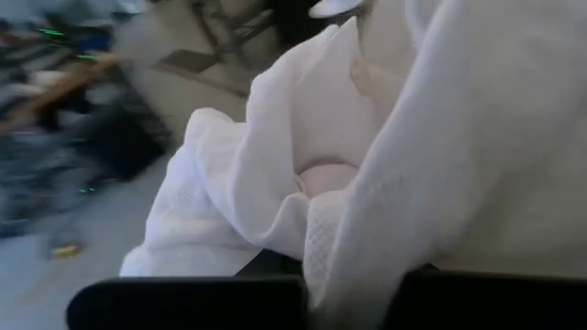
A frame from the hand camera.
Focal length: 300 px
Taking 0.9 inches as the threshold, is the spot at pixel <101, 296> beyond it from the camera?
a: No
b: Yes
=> b: Yes
